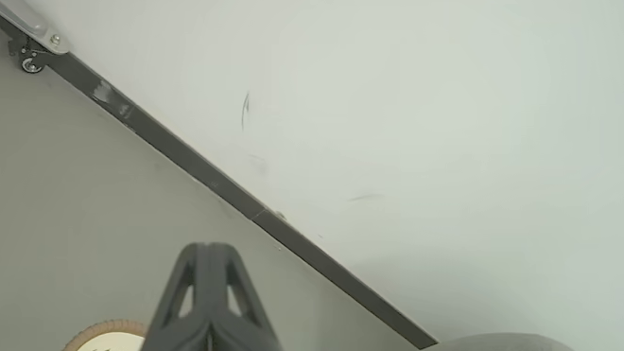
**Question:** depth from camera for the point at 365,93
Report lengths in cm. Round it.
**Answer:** Around 80 centimetres

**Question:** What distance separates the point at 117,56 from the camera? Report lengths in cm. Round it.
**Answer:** Around 79 centimetres

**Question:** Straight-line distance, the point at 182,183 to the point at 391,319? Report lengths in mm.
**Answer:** Around 585 millimetres

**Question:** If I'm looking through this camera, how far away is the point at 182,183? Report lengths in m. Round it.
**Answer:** Around 0.87 metres

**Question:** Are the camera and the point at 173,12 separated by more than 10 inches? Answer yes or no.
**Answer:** Yes

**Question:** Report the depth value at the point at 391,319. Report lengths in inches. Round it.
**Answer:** Around 43 inches

